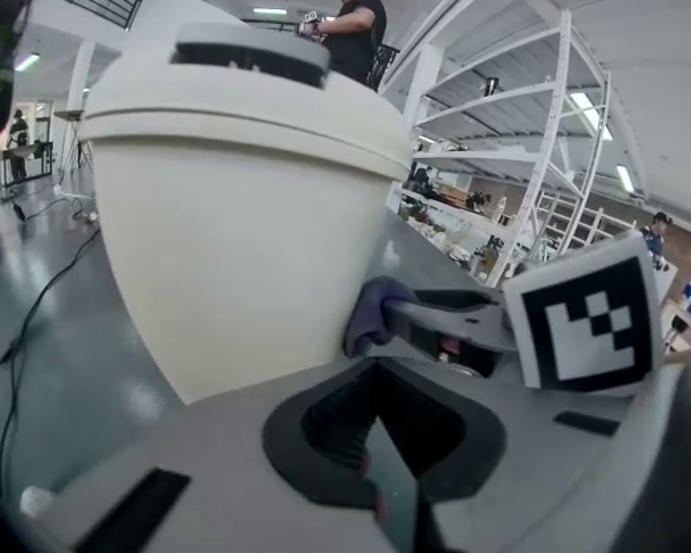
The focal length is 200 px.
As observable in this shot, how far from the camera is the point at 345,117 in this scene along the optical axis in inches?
2.80

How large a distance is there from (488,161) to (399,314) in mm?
1431

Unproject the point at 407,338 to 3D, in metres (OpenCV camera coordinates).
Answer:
(0.049, 0.051, 0.154)

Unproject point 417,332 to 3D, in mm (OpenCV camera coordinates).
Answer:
(53, 43, 142)

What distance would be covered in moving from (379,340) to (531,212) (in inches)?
43.20

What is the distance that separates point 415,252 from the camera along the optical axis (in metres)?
1.203

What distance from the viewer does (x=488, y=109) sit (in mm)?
936

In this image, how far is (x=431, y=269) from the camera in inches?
39.26

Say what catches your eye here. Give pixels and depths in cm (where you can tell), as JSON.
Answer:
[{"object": "cloth", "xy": [372, 316], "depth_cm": 17.1}, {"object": "bin", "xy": [239, 181]}]

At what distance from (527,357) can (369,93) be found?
14.9cm

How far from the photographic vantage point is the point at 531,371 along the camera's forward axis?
0.065 meters

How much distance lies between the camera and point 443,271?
1021mm

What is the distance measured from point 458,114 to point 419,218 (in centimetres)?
134.2

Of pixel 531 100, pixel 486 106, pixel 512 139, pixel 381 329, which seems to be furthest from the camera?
pixel 512 139

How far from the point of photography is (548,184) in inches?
33.95

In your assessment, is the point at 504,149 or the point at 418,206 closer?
the point at 504,149

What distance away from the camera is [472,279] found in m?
0.986

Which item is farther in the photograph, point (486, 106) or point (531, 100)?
point (486, 106)
